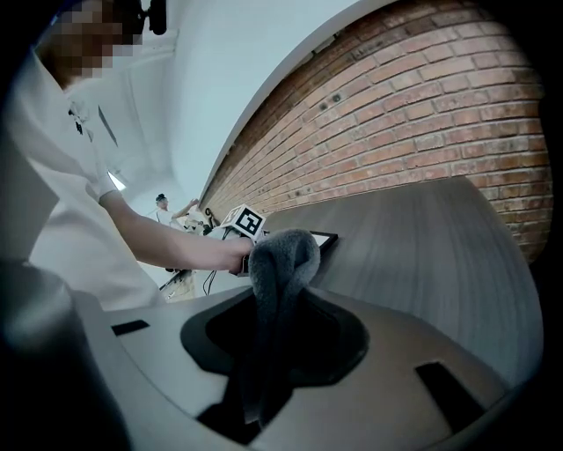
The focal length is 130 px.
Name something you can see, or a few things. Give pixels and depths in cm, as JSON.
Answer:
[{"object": "cloth", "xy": [281, 261], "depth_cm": 8.7}]

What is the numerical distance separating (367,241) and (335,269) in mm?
120

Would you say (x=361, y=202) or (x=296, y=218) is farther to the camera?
(x=296, y=218)

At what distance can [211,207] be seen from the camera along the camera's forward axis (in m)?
2.618

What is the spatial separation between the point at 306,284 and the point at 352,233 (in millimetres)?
359

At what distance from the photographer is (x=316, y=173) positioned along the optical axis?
2.350 feet

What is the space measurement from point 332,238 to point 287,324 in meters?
0.357

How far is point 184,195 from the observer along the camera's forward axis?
136.92 inches

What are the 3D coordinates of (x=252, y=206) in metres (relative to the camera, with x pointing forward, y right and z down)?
(1.420, -0.307, -0.176)

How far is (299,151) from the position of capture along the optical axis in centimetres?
70.4

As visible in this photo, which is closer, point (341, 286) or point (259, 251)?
point (259, 251)

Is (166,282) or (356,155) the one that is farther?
(166,282)

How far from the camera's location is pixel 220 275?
613mm

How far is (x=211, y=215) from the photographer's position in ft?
9.723

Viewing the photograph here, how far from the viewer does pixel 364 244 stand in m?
0.321

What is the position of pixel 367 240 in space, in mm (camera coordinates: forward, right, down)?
(328, 240, 48)

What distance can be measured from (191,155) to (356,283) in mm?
2131

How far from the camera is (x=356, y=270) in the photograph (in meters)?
0.269
